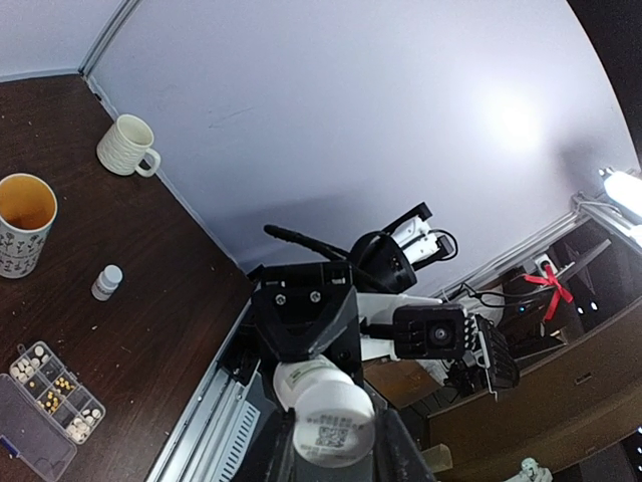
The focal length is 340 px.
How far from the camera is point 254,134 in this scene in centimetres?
68.3

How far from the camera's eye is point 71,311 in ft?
1.244

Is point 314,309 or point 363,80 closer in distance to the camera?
point 314,309

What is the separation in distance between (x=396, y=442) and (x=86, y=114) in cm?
81.6

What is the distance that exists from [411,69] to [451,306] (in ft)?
1.796

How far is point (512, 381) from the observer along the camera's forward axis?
715mm

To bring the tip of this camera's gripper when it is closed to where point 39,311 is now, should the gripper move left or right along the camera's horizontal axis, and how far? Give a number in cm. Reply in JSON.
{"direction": "left", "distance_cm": 39.3}

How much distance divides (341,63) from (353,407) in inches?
25.84

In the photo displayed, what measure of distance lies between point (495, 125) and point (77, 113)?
2.886 ft

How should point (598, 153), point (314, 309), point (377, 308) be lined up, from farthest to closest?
point (598, 153)
point (377, 308)
point (314, 309)

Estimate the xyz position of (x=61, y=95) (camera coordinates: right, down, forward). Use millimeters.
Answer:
(-584, -336, 521)

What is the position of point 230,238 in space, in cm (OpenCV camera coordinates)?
(-24.3, -3.0, 79.6)

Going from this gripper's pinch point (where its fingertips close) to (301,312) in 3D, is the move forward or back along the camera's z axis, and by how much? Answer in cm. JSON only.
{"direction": "forward", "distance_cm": 10.6}

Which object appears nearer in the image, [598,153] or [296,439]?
[296,439]

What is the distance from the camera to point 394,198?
69.9cm

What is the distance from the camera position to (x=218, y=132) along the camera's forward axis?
2.264 ft

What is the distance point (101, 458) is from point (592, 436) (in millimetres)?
2879

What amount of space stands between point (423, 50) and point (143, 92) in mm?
638

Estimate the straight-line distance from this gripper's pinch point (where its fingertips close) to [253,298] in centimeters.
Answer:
11.9

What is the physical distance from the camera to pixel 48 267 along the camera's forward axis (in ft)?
1.230

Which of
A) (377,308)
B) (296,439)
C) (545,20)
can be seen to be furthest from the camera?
(545,20)

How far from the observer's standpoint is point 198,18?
1.911ft

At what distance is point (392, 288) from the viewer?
0.969 feet

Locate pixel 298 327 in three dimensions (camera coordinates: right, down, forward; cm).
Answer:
(-1.7, 4.1, 17.7)

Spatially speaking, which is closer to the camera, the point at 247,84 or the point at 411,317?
the point at 411,317

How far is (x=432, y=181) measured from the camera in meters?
0.671

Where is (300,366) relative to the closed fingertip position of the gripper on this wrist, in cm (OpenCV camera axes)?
(-1.4, -0.4, 4.5)
